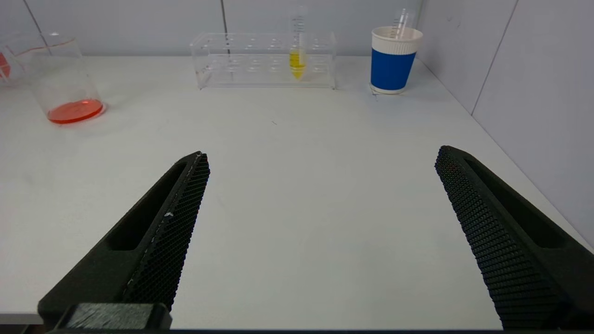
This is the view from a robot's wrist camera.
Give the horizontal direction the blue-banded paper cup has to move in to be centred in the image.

Left

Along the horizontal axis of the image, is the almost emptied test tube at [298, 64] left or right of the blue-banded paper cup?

Left

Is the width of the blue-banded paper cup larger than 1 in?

Yes

